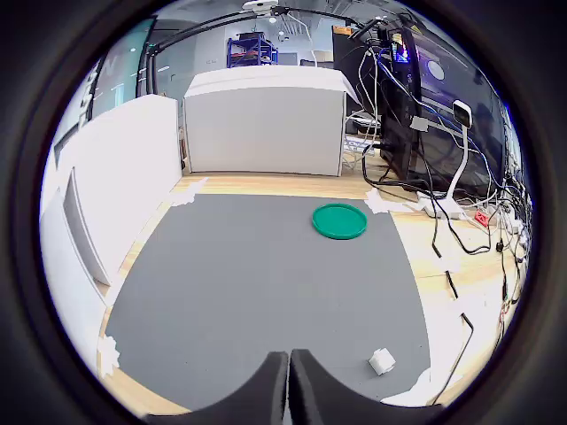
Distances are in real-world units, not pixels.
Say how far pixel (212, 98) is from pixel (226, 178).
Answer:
0.182 meters
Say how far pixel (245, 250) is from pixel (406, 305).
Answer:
0.222 meters
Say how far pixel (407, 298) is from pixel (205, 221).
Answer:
0.317 meters
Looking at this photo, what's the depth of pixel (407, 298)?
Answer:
0.251 meters
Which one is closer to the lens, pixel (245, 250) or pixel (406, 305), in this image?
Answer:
pixel (406, 305)
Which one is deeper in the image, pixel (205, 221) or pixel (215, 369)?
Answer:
pixel (205, 221)
